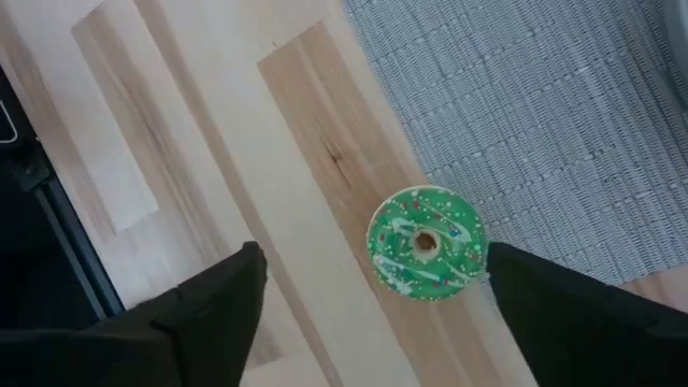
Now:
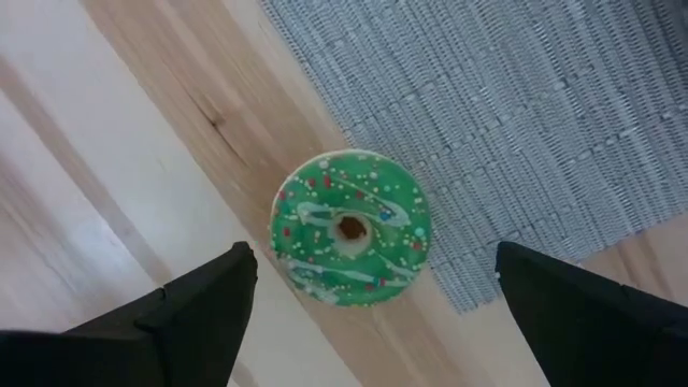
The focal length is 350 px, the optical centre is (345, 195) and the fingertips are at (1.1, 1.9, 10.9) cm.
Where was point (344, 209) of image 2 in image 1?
[424, 225]
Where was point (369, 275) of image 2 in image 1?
[436, 275]
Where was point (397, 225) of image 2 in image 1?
[461, 240]
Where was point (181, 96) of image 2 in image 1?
[315, 138]
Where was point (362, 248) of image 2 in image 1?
[432, 256]
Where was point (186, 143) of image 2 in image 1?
[312, 169]
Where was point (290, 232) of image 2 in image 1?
[384, 238]
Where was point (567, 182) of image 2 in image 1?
[592, 227]
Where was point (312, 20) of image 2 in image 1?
[413, 97]
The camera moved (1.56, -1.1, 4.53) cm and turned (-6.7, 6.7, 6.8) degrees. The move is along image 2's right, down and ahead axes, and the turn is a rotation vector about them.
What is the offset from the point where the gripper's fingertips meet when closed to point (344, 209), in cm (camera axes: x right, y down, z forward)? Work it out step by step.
Match in image 1: (424, 225)
Lens distortion: small
With the camera's turn undone = (424, 225) rotated by (6.7, -6.7, -6.8) degrees = (382, 177)
Disparity in x = 382 - 344 = 38 px
Pixels from centre = 382 - 345 = 37 px
Depth = (focal length * move right - pixels from centre * move ahead) / disparity = (350 * 1.56 - 37 * 4.53) / 38 = (546 - 167.61) / 38 = 378.39 / 38 = 10.0 cm
Right of the camera = (x - centre x) * depth / focal length = (344 - 345) * 10.0 / 350 = 0.0 cm
Down from the camera = (y - centre y) * depth / focal length = (209 - 195) * 10.0 / 350 = 0.4 cm
Offset = (right, down, depth) - fingertips = (0.0, 0.4, 10.0) - (1.1, 1.9, 10.9) = (-1.1, -1.5, -0.9) cm
Between the fingers? maybe
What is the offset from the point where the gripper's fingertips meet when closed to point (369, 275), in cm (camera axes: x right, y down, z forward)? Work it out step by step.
Match in image 1: (436, 275)
Lens distortion: small
With the camera's turn undone = (436, 275) rotated by (6.7, -6.7, -6.8) degrees = (398, 223)
Disparity in y = 223 - 275 = -52 px
Pixels from centre = 223 - 195 = 28 px
Depth = (focal length * move down - pixels from centre * move ahead) / disparity = (350 * (-1.1) - 28 * 4.53) / (-52) = (-385 - 126.84) / (-52) = -511.84 / (-52) = 9.8 cm
Right of the camera = (x - centre x) * depth / focal length = (369 - 345) * 9.8 / 350 = 0.7 cm
Down from the camera = (y - centre y) * depth / focal length = (275 - 195) * 9.8 / 350 = 2.2 cm
Offset = (right, down, depth) - fingertips = (0.7, 2.2, 9.8) - (1.1, 1.9, 10.9) = (-0.4, 0.3, -1.1) cm
Between the fingers? yes
